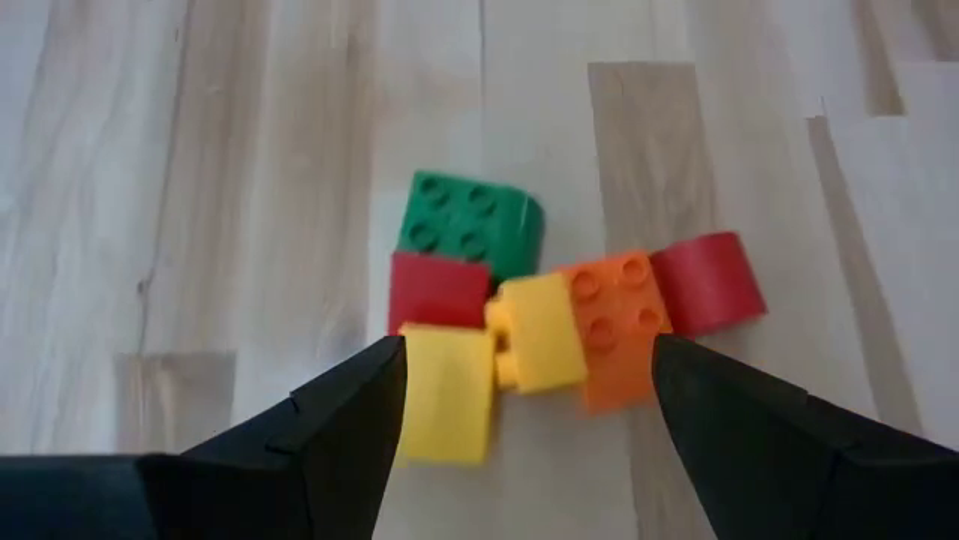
Viewing this image upside down (turned, not mirrored), which side of the green block seen at 471,219 is the orange block seen at 621,315 on, right or left? Return JSON.
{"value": "left"}
Is pulling the green block seen at 471,219 to the right in the photo a way to move it away from the orange block seen at 621,315? Return JSON.
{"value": "no"}
Treating the picture as a map oriented with north at the top, which is further south: the orange block seen at 621,315 or the green block seen at 471,219? Return JSON.
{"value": "the orange block"}
